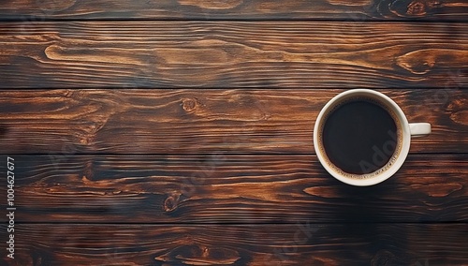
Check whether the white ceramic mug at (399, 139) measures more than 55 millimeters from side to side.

yes

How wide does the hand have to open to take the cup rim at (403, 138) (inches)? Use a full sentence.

The real-world width of the cup rim at (403, 138) is close to 4 inches.

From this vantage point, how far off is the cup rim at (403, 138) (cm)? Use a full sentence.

Looking through the camera, the cup rim at (403, 138) is about 80 centimeters away.

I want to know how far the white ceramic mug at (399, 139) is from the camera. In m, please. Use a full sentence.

The white ceramic mug at (399, 139) sits 0.81 meters from the camera.

